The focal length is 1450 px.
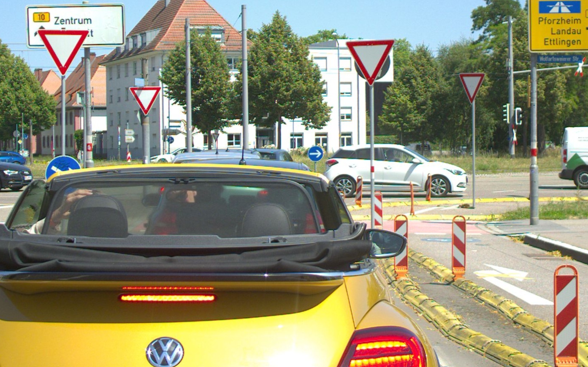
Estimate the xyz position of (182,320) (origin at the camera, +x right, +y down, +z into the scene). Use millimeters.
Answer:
(-342, 415, 4416)

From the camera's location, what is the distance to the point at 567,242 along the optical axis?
22.1 meters

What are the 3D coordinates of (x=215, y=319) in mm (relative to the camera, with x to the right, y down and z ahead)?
(-239, 413, 4411)

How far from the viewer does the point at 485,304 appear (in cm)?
1442

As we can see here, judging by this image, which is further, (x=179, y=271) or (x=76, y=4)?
(x=76, y=4)

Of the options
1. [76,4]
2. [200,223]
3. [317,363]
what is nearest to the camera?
[317,363]

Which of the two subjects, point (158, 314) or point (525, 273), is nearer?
point (158, 314)

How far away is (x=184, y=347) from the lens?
4.26 metres

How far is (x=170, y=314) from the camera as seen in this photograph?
14.5ft

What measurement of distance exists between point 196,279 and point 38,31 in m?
22.5

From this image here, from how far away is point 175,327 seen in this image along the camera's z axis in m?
4.39

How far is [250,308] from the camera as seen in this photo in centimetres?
434

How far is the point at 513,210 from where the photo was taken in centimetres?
3306

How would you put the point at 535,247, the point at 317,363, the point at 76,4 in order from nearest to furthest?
the point at 317,363, the point at 535,247, the point at 76,4

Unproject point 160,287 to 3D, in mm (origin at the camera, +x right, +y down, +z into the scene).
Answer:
(-414, 320, 4473)

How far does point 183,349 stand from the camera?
4306 millimetres

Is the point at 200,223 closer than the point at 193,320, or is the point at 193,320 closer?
the point at 193,320

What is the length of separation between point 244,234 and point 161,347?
1.32 metres

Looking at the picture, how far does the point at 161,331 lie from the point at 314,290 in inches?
19.3

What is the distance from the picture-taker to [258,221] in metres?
5.57

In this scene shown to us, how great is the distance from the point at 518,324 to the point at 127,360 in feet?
29.4

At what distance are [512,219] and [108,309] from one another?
25942 mm

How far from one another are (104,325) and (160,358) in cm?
20
